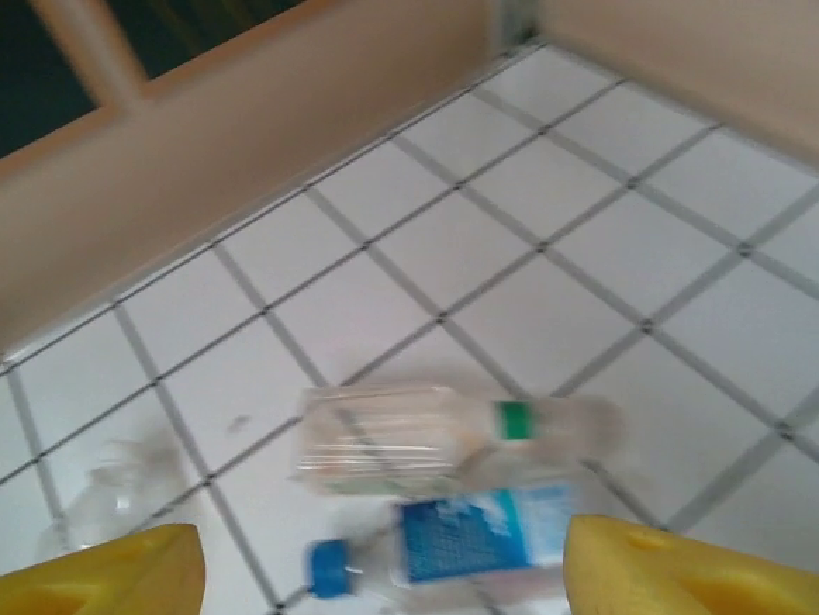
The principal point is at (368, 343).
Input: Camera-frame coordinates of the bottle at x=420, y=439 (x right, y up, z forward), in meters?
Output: [0.029, -0.053, 0.307]
